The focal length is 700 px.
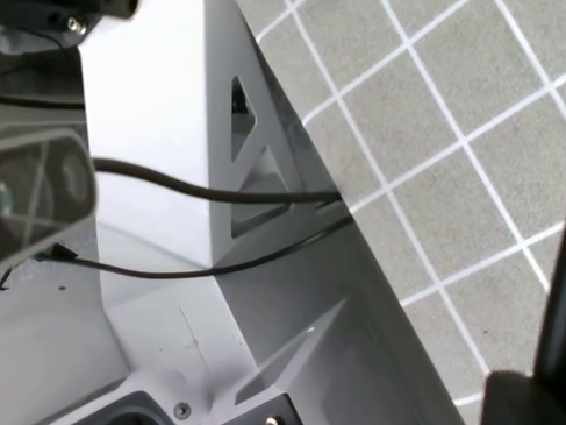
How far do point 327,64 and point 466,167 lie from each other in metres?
0.09

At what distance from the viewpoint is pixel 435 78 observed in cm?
31.9

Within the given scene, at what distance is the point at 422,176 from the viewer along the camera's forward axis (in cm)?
32.1

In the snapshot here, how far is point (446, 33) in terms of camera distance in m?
0.32

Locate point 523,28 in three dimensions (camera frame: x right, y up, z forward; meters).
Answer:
(0.099, 0.075, 0.297)

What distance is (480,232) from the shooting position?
305 mm

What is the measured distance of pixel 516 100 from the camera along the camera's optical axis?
0.977ft

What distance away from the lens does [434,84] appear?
0.32 metres

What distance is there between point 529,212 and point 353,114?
3.75 inches

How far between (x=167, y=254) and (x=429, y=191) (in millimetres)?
167

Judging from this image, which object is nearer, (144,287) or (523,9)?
(523,9)

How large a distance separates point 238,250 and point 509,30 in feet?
0.57

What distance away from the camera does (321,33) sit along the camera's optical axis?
354 mm

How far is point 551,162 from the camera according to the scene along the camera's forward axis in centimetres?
28.9

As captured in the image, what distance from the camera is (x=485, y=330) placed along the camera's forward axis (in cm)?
30.2

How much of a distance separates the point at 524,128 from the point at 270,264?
14.5 cm

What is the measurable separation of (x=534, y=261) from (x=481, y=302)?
28 millimetres

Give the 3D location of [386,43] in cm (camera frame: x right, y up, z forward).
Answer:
(4.8, 7.8, 33.3)

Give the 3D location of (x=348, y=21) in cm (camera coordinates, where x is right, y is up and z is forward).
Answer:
(3.1, 9.2, 34.6)
